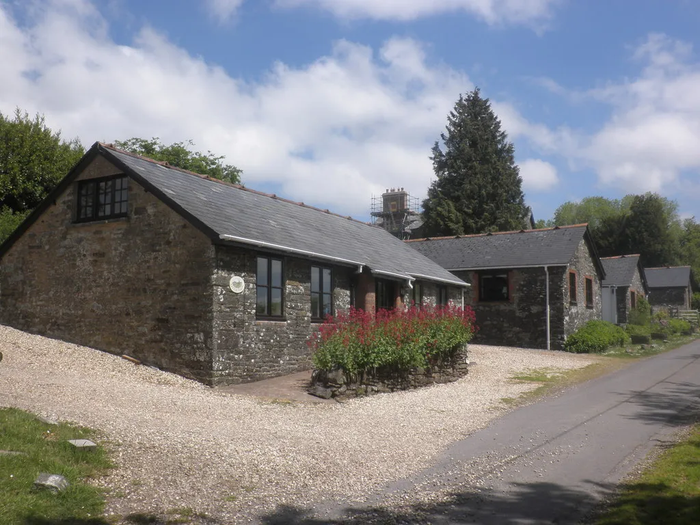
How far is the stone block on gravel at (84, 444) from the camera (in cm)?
724.8
